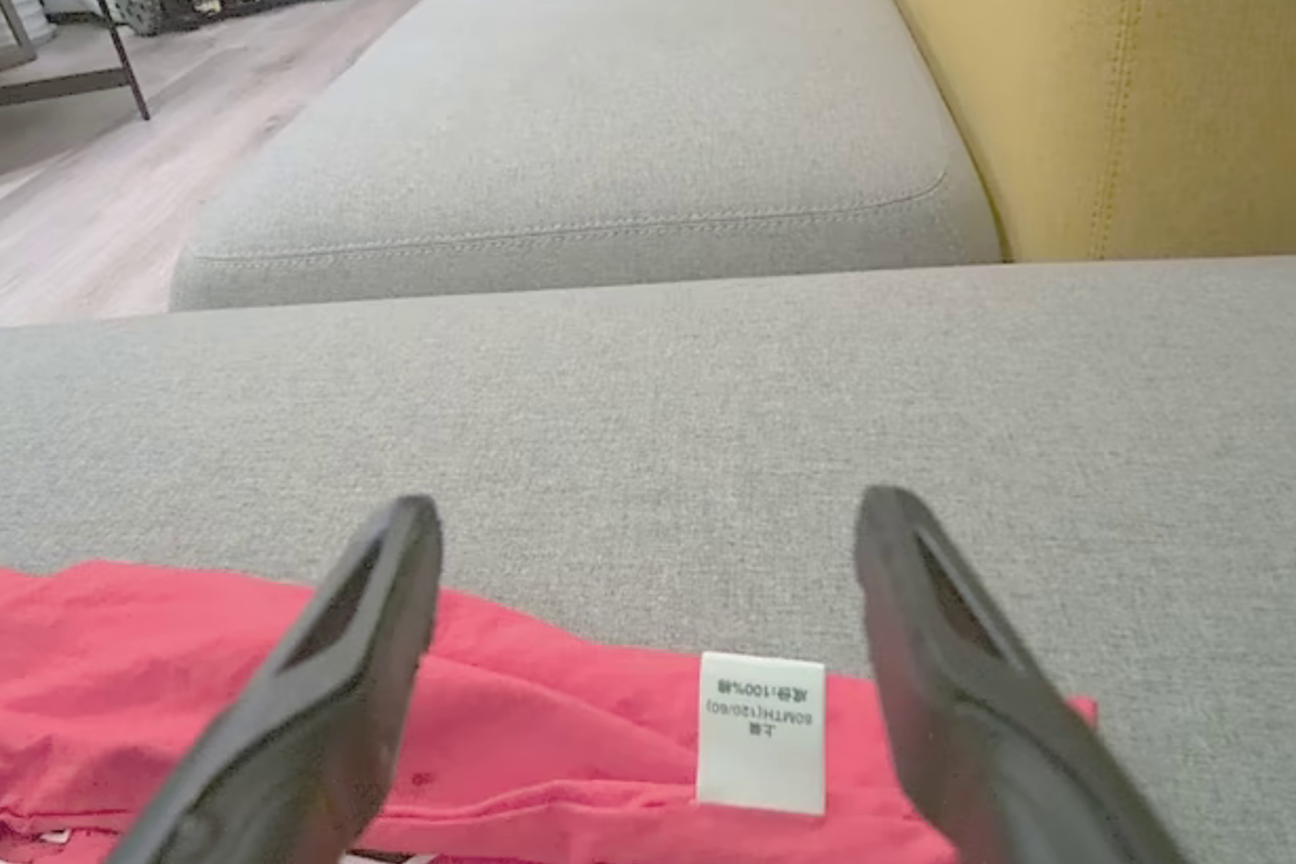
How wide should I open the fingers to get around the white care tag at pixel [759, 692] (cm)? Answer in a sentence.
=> From the image, the width of the white care tag at pixel [759, 692] is estimated at 2.5cm.
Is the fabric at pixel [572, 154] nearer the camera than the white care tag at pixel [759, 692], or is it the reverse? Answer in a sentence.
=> In this photo, of the fabric at pixel [572, 154] and the white care tag at pixel [759, 692], the one closer to the camera is the white care tag.
